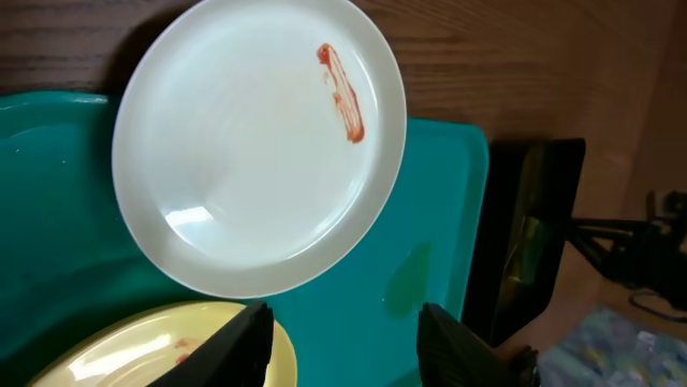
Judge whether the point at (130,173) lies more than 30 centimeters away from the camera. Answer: no
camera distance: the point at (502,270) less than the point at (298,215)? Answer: no
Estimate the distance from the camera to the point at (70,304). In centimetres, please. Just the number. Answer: 17.8
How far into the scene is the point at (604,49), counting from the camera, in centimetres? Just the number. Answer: 56.2
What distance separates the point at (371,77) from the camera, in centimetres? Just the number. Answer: 23.4
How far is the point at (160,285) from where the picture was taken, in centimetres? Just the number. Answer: 20.5
